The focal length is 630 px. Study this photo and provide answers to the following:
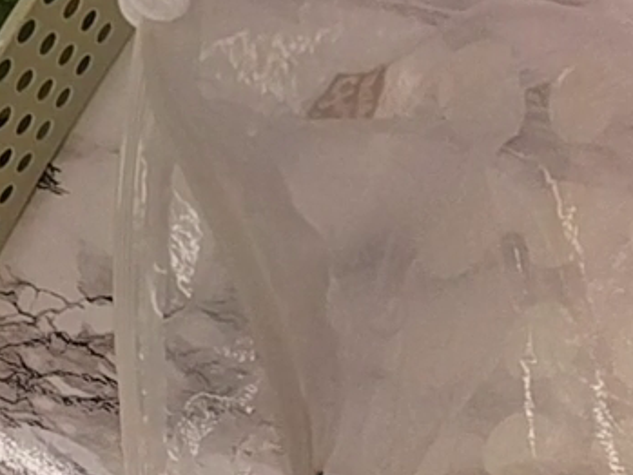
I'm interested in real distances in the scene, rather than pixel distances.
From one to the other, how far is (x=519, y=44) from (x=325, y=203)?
98mm

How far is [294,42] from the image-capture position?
0.225 metres

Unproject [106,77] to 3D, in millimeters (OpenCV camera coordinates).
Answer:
(-88, -66, 245)

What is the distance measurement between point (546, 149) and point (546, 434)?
0.365ft

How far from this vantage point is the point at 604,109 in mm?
229

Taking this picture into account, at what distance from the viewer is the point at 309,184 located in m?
0.225

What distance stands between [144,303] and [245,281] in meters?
0.043

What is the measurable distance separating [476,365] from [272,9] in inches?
6.13

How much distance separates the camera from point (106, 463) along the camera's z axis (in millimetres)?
245

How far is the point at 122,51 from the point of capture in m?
0.244

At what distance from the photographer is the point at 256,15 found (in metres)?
0.228

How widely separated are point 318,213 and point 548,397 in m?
0.116

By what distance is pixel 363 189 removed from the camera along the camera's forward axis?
0.225m

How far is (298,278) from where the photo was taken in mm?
224

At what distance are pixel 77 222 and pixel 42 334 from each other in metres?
0.051

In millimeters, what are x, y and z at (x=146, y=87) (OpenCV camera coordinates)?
(-66, -58, 231)

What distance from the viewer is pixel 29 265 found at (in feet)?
0.812

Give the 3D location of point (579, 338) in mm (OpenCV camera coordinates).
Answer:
(103, 40, 229)
